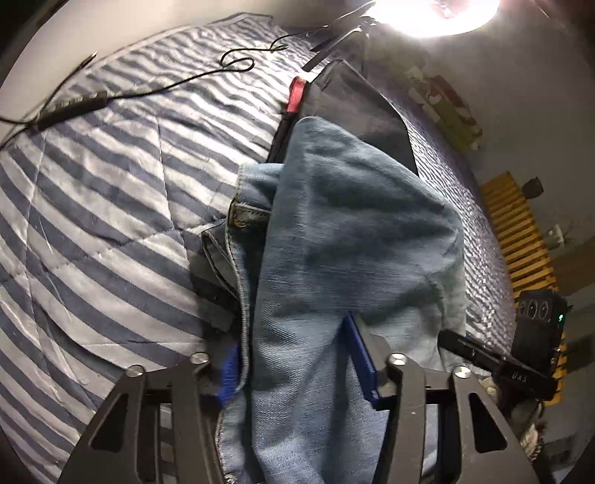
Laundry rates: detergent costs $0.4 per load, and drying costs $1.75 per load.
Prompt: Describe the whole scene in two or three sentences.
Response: A folded piece of blue denim lies on a striped, quilted fabric surface, with black gripper jaws with blue parts reaching in from the bottom. A dark item with a bit of red is behind the denim, and a black cable runs across the fabric. A bright light shines at the top, and a yellow slatted object is visible on the right.

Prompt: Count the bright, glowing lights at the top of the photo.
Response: One.

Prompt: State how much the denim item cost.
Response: Can't tell from the photo.

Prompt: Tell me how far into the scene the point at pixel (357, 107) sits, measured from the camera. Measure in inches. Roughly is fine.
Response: 9 in

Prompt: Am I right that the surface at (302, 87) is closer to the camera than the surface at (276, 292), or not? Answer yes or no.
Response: no

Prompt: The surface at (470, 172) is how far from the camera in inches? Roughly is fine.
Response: 41 in

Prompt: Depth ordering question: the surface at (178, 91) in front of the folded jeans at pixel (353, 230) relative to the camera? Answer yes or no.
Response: no

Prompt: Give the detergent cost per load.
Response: $0.4 per load

